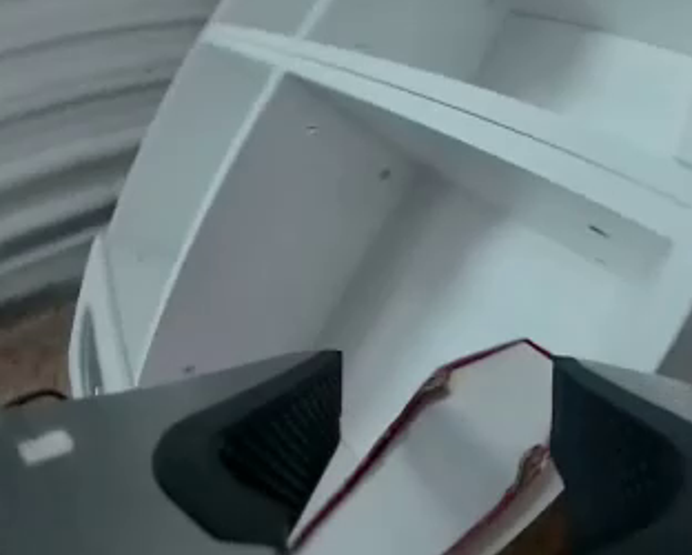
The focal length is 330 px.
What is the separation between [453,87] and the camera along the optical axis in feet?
0.501

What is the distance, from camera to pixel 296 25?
49.0 cm

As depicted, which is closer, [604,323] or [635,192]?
[635,192]

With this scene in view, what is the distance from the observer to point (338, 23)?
0.260 meters

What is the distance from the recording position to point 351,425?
19.04 inches

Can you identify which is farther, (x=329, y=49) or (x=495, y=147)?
(x=329, y=49)

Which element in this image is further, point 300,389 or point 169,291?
point 169,291

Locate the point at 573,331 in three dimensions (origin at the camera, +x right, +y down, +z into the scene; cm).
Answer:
(22.5, 6.6, 29.5)

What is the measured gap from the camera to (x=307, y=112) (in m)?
0.304

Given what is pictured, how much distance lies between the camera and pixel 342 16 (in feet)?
0.843

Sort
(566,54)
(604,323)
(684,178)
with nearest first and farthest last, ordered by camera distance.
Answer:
(684,178), (604,323), (566,54)

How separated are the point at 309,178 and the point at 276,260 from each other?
0.338 feet

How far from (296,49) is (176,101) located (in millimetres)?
334

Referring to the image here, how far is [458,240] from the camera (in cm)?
39.4

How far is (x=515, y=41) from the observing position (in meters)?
0.353

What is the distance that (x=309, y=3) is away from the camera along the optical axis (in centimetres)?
47.3

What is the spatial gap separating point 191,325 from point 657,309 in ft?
1.334

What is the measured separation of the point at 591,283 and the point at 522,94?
0.262 metres

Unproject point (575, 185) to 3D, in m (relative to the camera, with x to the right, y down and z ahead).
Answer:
(0.093, -0.035, 0.111)

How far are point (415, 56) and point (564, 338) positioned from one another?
0.359m

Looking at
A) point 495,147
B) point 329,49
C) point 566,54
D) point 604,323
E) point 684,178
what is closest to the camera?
point 684,178

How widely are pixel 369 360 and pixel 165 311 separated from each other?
0.257 m

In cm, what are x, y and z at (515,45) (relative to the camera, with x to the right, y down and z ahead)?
(22.6, -32.5, 35.4)
